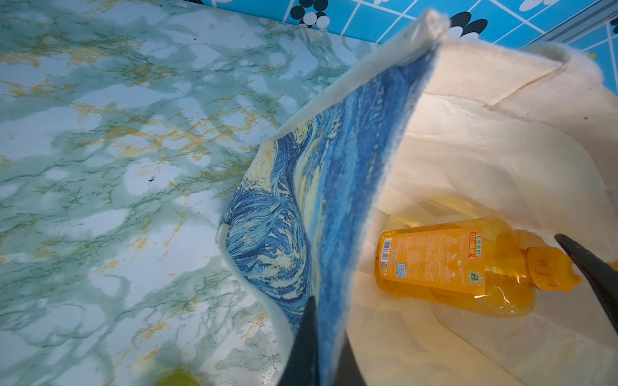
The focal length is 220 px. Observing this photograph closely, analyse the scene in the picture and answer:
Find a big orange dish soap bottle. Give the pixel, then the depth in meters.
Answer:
(446,261), 0.227 meters

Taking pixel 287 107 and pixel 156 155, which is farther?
pixel 287 107

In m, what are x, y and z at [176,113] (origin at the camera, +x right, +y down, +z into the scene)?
(-0.173, -0.099, 0.295)

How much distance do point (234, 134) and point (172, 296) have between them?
20.5 centimetres

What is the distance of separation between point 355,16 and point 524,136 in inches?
15.02

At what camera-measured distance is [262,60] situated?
352 millimetres

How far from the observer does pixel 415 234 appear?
275mm

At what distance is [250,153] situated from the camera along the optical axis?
32.5 centimetres

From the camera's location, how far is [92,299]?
0.245 metres

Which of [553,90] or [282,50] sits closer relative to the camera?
[553,90]

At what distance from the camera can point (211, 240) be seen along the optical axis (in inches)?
11.52

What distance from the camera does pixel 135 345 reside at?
253mm

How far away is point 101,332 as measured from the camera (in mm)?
244

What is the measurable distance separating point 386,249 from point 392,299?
0.208 feet

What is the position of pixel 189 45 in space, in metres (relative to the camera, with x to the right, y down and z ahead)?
(-0.168, -0.195, 0.311)

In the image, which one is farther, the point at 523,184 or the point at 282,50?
the point at 282,50

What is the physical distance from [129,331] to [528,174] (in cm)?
41.7

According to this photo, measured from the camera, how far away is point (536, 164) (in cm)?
16.9
